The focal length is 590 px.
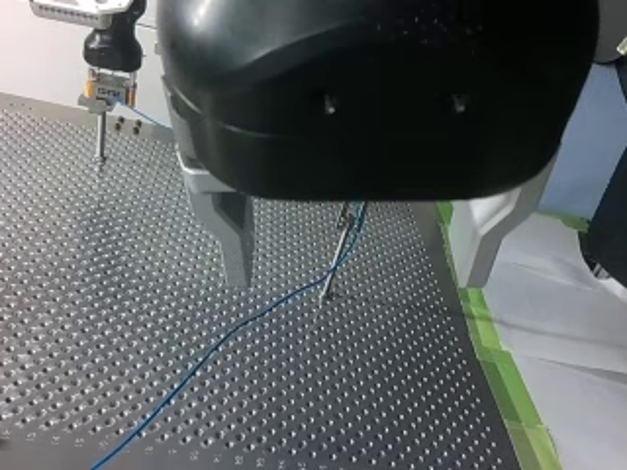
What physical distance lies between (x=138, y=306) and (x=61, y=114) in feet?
1.60

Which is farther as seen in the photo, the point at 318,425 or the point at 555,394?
the point at 555,394

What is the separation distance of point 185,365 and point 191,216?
28.5cm

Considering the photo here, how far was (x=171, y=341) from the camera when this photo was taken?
2.088 ft

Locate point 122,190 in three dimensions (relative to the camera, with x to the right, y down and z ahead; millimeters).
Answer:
(-274, -63, 855)

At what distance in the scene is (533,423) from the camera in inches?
26.40

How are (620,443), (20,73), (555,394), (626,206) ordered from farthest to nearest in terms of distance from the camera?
(20,73) > (626,206) > (555,394) > (620,443)

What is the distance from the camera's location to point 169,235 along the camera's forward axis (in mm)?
793

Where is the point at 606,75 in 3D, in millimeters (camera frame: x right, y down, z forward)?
(704, -384, 1457)

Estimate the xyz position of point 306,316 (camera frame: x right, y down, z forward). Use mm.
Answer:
(-8, 100, 728)

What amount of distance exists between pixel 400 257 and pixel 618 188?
1.549 ft

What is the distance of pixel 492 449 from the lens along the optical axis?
62.5cm

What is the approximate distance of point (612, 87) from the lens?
143.8cm

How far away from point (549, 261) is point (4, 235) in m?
0.84

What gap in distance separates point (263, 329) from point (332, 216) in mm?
303

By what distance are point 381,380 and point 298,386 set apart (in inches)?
3.92

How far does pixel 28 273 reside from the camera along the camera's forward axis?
66.8 centimetres

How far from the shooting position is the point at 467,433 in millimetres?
634

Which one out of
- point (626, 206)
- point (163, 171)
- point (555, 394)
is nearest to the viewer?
point (555, 394)

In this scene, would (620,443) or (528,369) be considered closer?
(620,443)

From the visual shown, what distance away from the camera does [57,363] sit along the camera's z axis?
1.888ft

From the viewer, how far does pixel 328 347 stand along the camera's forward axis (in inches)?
27.20

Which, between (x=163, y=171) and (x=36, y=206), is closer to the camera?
(x=36, y=206)
